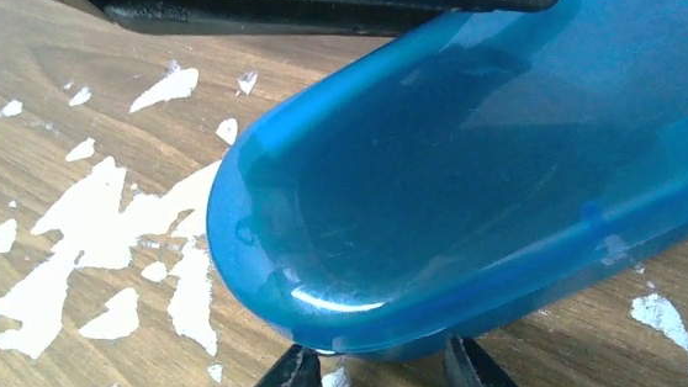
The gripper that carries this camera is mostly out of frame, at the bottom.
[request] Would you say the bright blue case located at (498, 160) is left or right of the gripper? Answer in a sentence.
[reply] To bring the tool in line with the bright blue case located at (498, 160), nudge it right.
